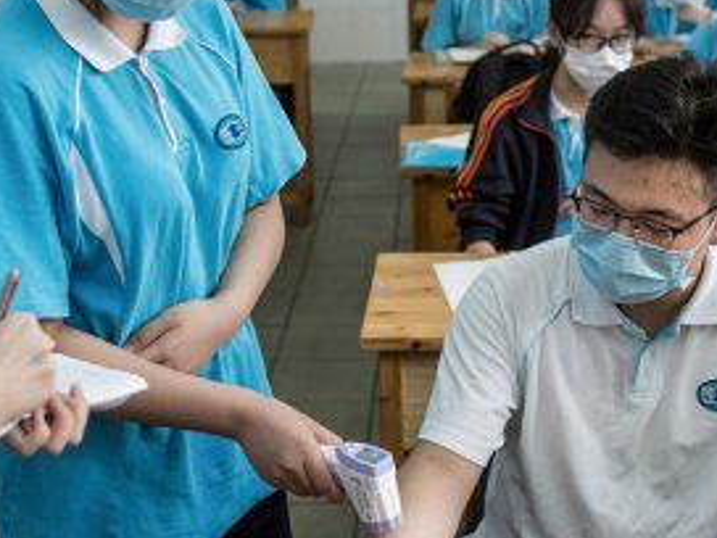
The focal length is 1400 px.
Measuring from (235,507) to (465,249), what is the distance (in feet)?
4.36

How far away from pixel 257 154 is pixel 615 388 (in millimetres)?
522

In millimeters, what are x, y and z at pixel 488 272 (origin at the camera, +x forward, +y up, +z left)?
(1755, -5, -164)

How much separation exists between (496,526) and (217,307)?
46cm

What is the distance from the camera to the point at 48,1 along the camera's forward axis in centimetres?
149

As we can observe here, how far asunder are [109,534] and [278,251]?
15.6 inches

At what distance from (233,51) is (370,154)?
4.92 m

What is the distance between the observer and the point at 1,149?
1.44 m

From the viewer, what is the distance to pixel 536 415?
1696 mm

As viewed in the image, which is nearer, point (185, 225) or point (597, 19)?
point (185, 225)

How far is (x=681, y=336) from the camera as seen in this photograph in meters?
1.67

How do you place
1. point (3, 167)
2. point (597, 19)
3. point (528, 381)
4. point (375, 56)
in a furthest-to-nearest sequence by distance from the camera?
point (375, 56) > point (597, 19) > point (528, 381) > point (3, 167)

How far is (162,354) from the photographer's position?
154 centimetres

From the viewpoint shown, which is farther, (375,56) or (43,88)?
(375,56)

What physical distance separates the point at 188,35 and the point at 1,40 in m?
0.24

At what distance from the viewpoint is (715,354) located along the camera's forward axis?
166cm

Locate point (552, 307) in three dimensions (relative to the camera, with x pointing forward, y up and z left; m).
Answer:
(1.70, -0.05, -0.24)

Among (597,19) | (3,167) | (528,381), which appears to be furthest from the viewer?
(597,19)

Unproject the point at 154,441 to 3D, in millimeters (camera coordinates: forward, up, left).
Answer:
(1619, -195, 230)

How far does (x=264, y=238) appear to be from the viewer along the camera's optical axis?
1.74 metres

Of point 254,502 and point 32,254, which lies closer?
point 32,254

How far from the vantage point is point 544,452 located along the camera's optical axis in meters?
1.70

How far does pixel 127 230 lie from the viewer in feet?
4.94
